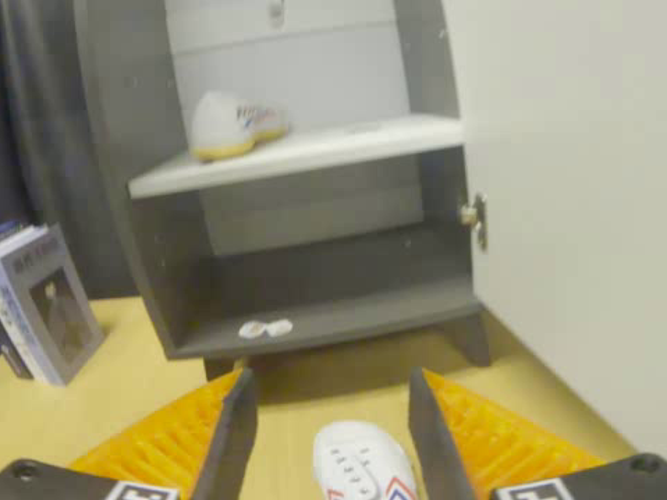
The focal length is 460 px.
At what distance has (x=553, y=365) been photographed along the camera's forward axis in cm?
33.8

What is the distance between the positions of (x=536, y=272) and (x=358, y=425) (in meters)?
0.229

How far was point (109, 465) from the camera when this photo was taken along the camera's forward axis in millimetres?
85

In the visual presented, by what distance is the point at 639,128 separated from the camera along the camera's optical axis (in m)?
0.194

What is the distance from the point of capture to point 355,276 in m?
0.550

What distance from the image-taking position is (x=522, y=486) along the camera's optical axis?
72 mm

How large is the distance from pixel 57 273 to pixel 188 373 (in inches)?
10.70

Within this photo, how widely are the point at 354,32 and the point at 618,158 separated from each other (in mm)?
515

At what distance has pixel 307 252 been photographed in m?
0.634

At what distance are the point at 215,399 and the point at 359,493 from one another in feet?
0.868

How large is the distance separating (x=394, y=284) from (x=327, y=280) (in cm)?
8.4

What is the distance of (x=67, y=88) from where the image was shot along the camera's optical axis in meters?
0.743

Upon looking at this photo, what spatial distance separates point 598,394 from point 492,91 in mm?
286

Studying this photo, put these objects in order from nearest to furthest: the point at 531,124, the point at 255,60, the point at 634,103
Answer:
the point at 634,103
the point at 531,124
the point at 255,60

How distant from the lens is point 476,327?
1.640 feet

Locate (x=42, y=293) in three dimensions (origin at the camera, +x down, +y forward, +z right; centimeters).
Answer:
(8.7, 57.7, -42.9)

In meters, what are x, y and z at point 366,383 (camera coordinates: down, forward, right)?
(0.186, 0.530, 0.039)

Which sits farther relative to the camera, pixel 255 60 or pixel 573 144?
pixel 255 60

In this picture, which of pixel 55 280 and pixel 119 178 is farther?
pixel 55 280

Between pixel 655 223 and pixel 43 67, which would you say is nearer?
pixel 655 223

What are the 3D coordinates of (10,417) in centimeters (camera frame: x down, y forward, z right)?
(29.6, 49.4, -46.1)

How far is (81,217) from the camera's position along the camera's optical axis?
838mm

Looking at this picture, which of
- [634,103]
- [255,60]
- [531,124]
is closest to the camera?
[634,103]
